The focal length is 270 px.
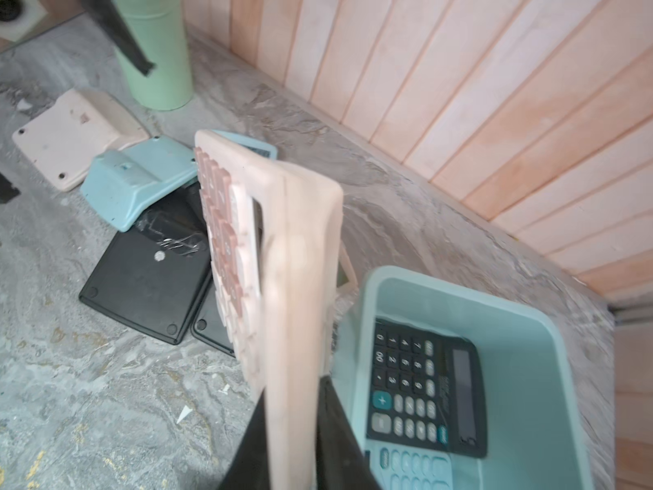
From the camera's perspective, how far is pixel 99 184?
0.336 m

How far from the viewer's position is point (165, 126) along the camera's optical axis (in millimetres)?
426

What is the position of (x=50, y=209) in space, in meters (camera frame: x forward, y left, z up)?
(0.331, 0.370, 0.044)

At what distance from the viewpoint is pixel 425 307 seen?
0.329 m

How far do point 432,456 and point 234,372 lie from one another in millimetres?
253

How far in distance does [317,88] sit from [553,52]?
0.358 meters

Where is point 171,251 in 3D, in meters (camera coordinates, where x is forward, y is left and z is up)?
(0.331, 0.198, -0.008)

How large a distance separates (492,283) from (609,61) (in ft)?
0.998

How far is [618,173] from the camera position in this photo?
1.398 feet

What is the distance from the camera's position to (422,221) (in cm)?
50.6

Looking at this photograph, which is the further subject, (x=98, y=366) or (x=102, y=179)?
(x=102, y=179)

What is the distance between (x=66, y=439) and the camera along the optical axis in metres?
0.259

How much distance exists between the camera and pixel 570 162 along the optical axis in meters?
0.443

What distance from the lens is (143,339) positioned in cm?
31.3

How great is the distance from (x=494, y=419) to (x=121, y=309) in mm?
459

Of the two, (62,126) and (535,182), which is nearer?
(62,126)

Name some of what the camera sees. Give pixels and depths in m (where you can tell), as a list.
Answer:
- pale blue calculator [416,466]: 0.330 m
- pale pink slab-shaped plastic calculator [298,297]
- black keypad calculator [425,381]: 0.346 m

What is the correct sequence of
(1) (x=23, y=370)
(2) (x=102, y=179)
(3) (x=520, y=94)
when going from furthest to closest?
(3) (x=520, y=94)
(2) (x=102, y=179)
(1) (x=23, y=370)
